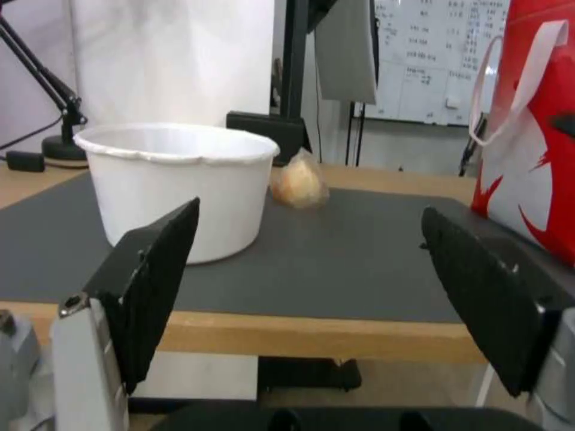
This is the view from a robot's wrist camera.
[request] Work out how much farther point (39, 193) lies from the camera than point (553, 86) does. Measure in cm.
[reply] 6.7
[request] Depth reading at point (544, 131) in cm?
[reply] 39.9
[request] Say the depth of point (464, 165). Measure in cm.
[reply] 222.0
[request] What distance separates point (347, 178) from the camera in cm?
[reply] 75.4
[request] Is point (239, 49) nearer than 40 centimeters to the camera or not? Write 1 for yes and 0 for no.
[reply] 0
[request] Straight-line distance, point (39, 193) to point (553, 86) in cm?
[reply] 74.8
